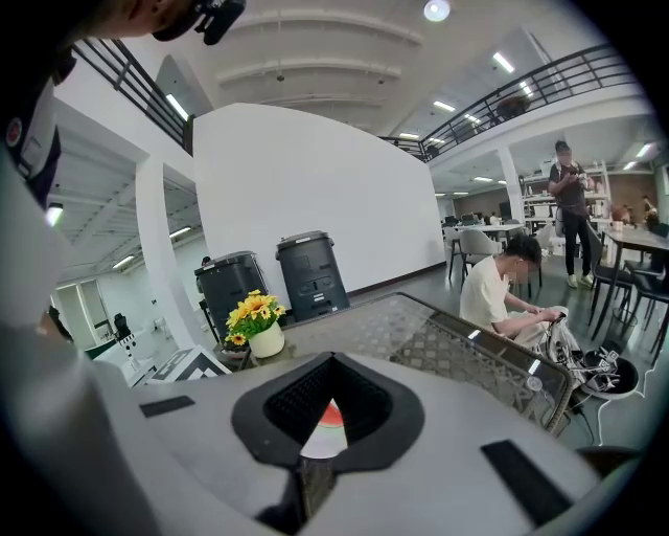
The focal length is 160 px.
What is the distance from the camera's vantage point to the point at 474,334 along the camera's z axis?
0.291m

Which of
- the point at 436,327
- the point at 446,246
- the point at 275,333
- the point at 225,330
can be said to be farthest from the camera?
the point at 446,246

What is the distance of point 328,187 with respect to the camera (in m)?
2.070

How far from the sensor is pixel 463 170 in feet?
10.950

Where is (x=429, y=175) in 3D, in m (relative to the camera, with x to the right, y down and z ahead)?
(1.758, -1.831, 2.419)

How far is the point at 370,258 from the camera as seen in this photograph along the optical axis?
2.380m

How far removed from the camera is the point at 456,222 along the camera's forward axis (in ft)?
18.405

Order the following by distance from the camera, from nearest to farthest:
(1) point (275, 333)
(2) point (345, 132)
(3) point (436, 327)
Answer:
(3) point (436, 327), (1) point (275, 333), (2) point (345, 132)

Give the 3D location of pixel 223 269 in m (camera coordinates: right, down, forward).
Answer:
(-0.996, -0.033, 1.235)

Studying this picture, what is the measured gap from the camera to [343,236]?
2.231 meters

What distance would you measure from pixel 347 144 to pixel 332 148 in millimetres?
249

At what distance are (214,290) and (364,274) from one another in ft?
6.377

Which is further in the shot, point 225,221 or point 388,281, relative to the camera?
point 388,281

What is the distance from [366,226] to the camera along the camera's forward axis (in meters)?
2.288

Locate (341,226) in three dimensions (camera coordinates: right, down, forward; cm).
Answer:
(8.9, -66.6, 220.2)

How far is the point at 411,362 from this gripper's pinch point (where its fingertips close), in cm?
28.9

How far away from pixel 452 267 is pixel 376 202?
4.919ft

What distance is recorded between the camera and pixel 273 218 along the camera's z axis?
197.1cm

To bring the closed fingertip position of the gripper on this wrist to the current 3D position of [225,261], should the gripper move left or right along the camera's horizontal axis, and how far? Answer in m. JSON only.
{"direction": "left", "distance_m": 0.961}

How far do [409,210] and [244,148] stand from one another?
8.926 feet

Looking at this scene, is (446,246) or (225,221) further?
(446,246)

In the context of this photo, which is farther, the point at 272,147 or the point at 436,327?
the point at 272,147

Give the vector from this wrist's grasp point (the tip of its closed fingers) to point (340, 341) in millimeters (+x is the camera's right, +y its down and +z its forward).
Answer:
(22, 145, 328)

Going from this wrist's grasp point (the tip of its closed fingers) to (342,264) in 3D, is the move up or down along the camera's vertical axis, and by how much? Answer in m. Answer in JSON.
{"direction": "up", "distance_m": 0.182}

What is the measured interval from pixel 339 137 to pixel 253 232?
1.911 m

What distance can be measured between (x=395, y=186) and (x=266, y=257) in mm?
2277

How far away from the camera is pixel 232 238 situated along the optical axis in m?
1.882
